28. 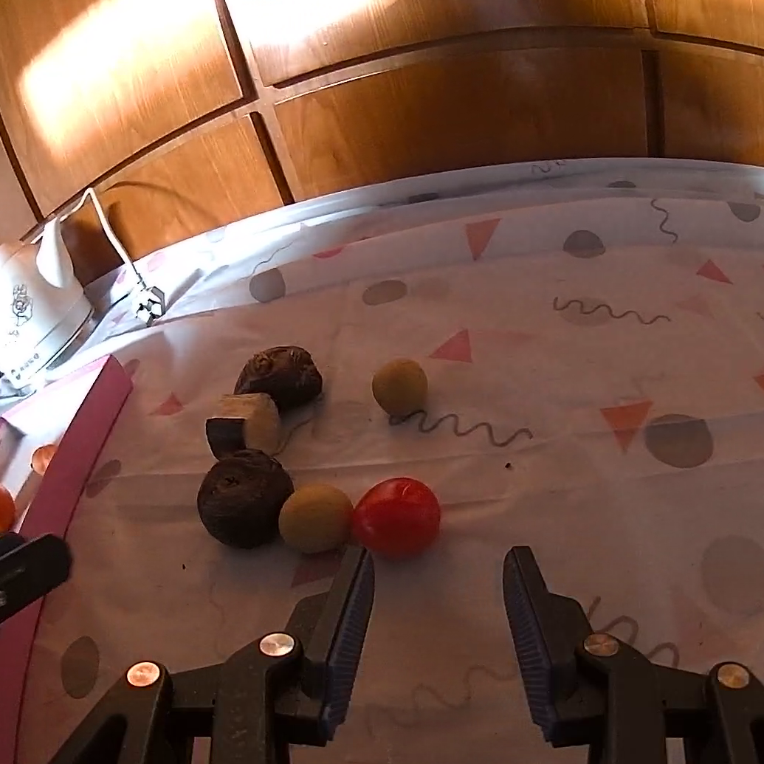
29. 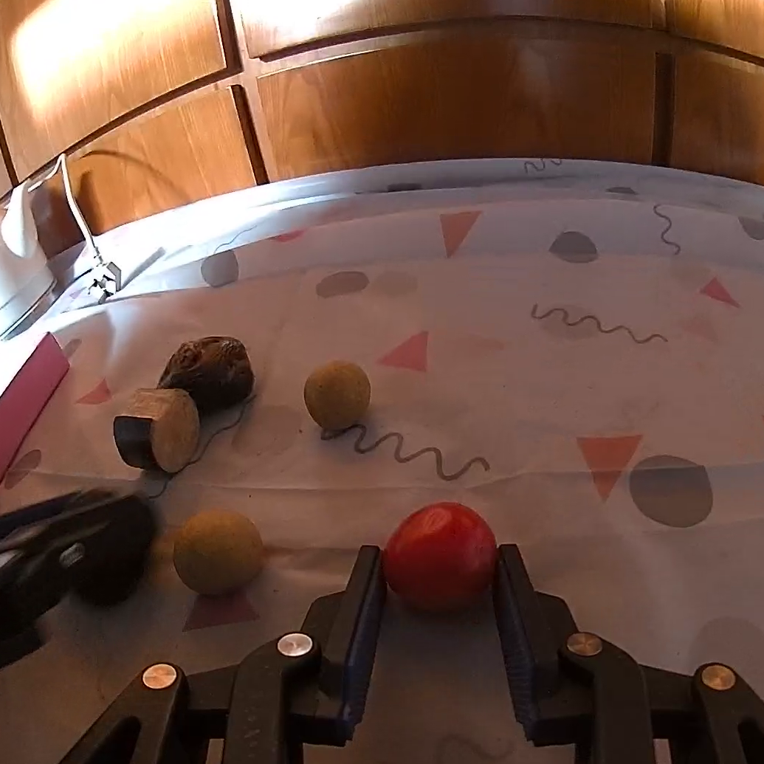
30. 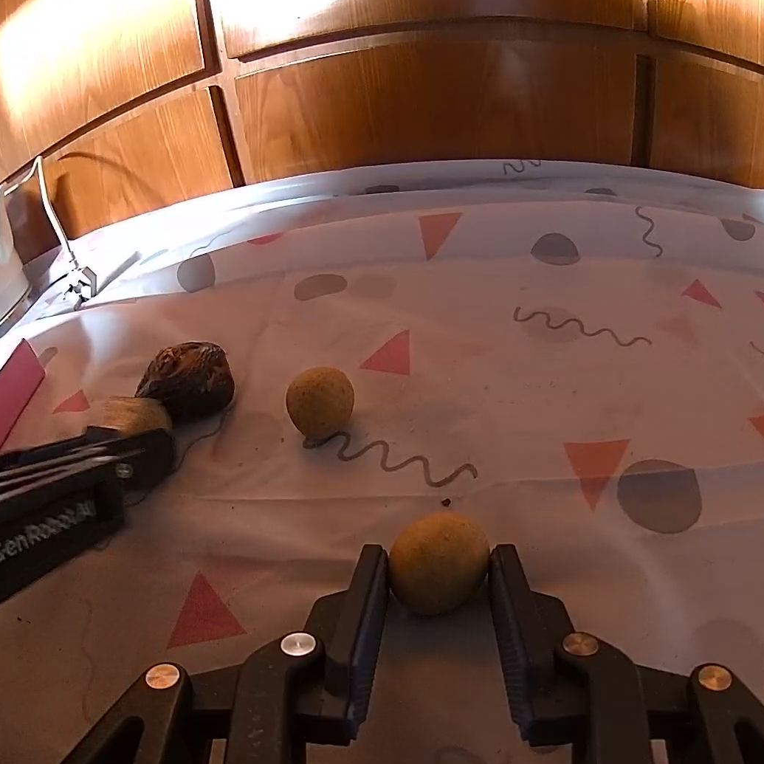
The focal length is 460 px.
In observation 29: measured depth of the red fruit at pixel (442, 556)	10.8cm
